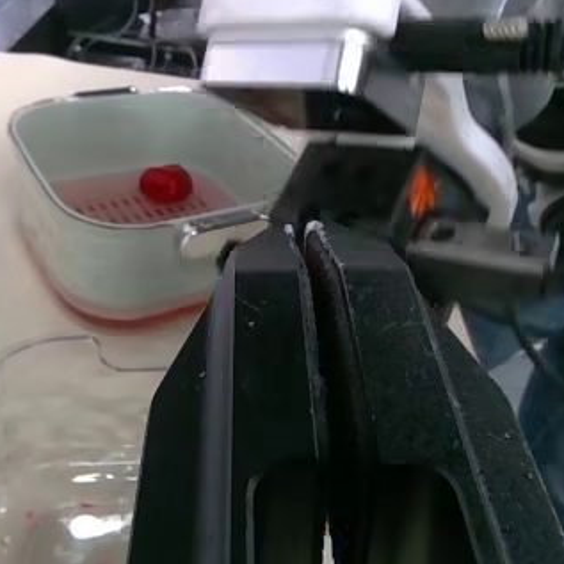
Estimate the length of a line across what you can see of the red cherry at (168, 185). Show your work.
Physical size ≈ 3.5 cm
Opposite edges: (139, 185), (193, 185)
Size in the image = 193 - 139 = 54 px
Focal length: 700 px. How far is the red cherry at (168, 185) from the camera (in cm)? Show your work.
Depth = focal length × physical size / size in the image = 700 × 3.5 / 54 = 45.4 cm
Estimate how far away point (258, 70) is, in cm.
13.8
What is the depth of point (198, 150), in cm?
49.0
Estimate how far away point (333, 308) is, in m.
0.070
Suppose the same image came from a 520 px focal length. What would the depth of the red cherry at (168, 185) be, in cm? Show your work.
Depth = focal length × physical size / size in the image = 520 × 3.5 / 54 = 33.7 cm
